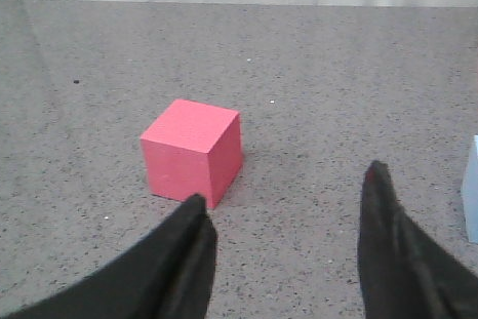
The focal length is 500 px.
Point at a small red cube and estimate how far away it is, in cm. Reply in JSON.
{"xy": [192, 151], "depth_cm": 38.7}
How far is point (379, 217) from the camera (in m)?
0.11
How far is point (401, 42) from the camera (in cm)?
66.6
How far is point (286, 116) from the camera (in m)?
0.53
